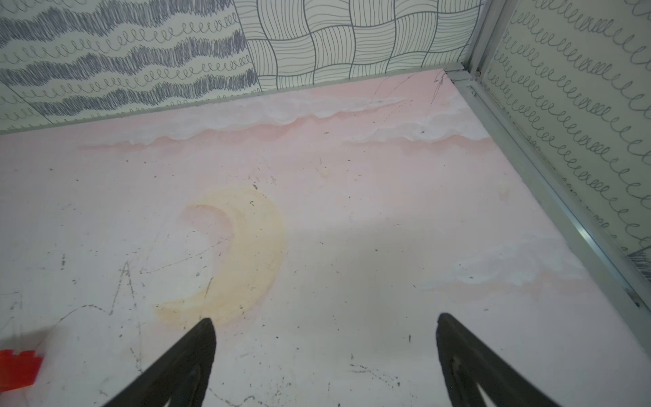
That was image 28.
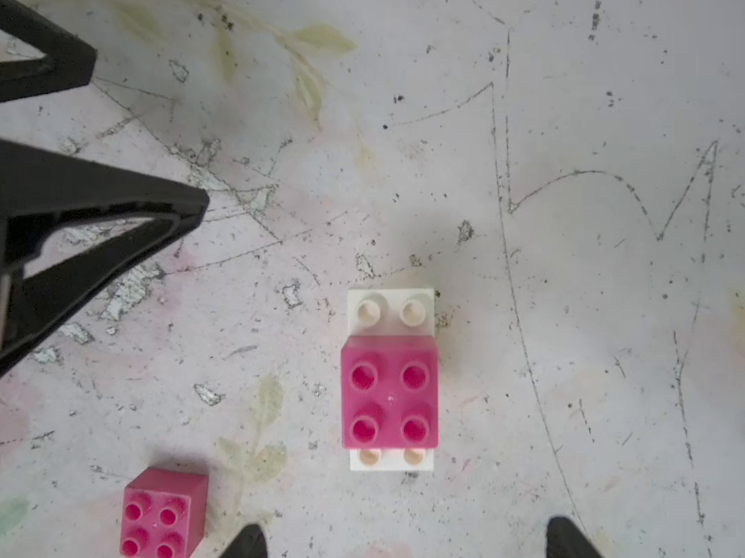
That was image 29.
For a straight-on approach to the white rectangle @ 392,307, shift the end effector 4 mm to the left and 6 mm up.
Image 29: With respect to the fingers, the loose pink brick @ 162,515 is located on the left.
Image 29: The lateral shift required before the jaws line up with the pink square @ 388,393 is 5 mm to the left.
